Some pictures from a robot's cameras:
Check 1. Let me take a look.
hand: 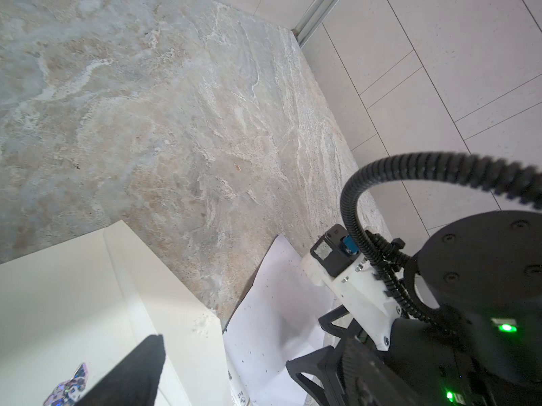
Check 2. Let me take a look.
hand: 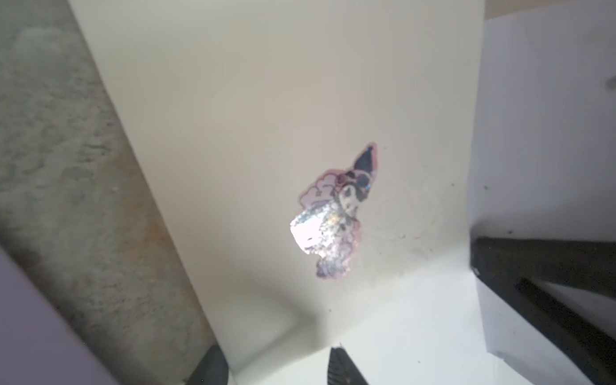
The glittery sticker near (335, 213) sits 9.2 cm from the camera.
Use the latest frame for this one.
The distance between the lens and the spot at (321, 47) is 7.6 cm.
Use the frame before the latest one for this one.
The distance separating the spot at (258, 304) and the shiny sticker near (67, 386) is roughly 17.1 cm.
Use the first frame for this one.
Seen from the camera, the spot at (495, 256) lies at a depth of 11.3 cm.
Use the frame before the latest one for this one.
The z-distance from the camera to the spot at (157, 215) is 22.0 cm.
